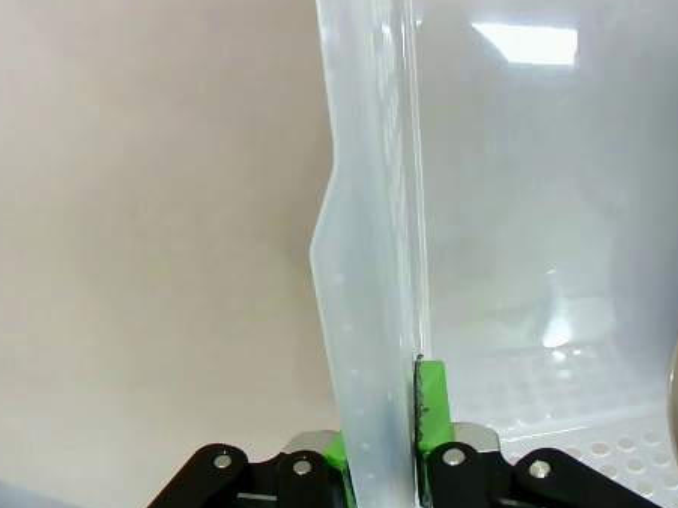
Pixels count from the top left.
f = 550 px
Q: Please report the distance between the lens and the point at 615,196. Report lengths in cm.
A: 16.8
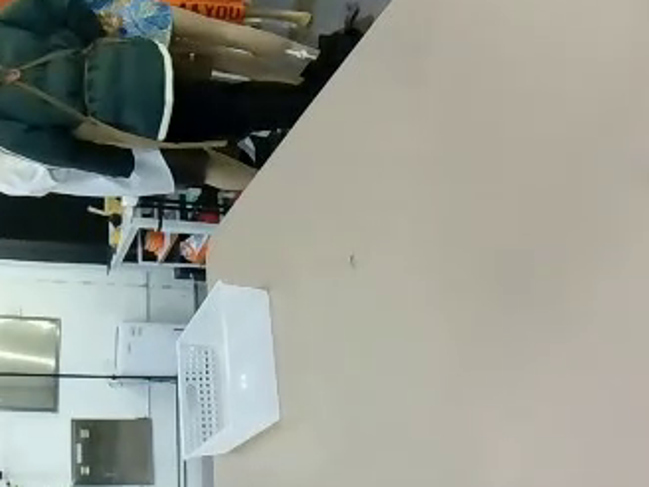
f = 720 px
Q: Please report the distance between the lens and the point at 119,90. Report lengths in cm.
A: 207.8
